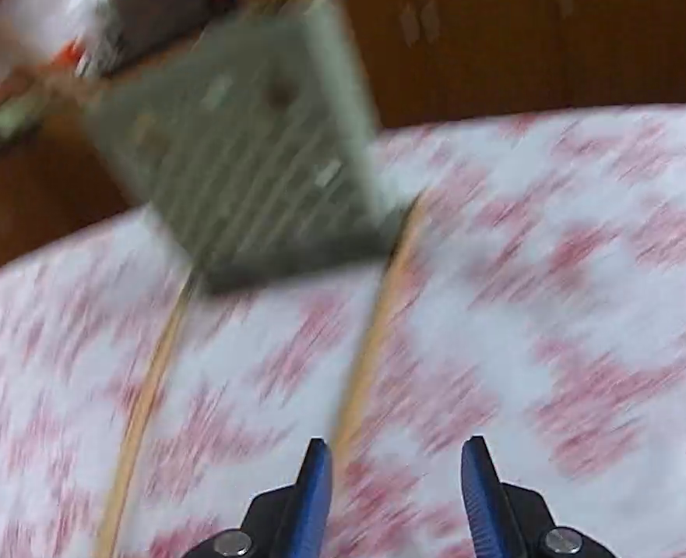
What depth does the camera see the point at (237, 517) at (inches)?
Approximately 6.4 in.
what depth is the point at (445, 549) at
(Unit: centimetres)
Approximately 13.0 cm.
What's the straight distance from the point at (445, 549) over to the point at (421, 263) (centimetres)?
Approximately 14.3 cm.
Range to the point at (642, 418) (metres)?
Approximately 0.137 m.
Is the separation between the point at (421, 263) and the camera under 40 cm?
Yes.
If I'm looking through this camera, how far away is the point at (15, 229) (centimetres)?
Approximately 145.2 cm.
